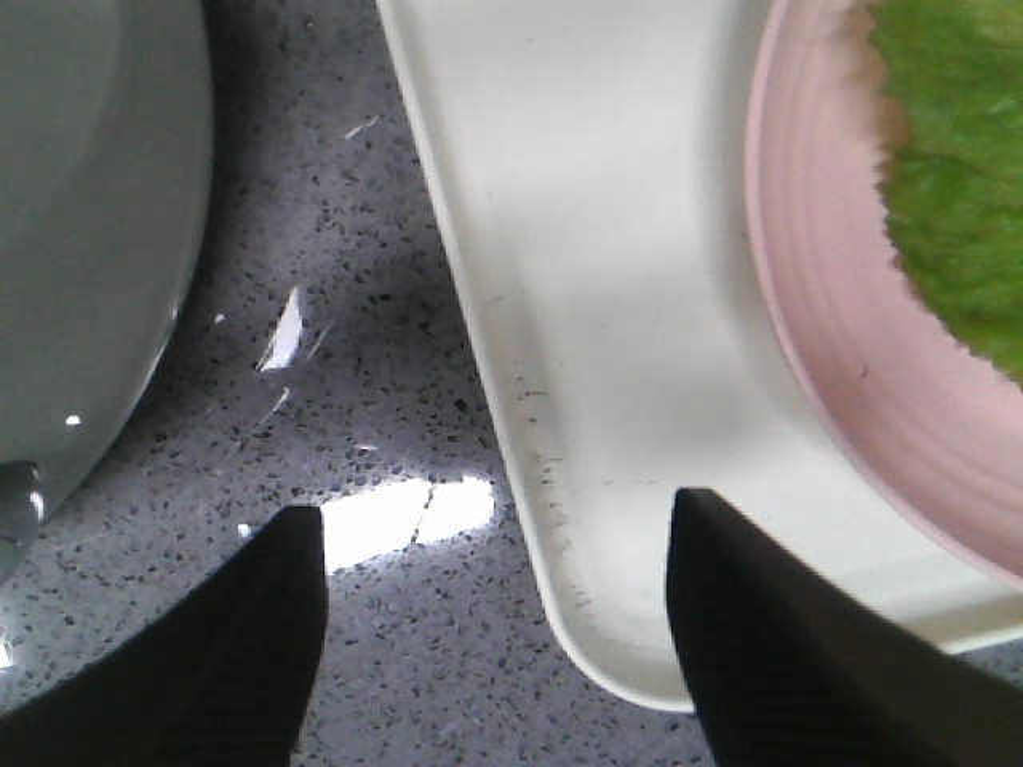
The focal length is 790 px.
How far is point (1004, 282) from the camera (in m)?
0.18
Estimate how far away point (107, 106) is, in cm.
18.3
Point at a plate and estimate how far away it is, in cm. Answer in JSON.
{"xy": [924, 416], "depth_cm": 19.7}
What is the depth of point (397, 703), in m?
0.21
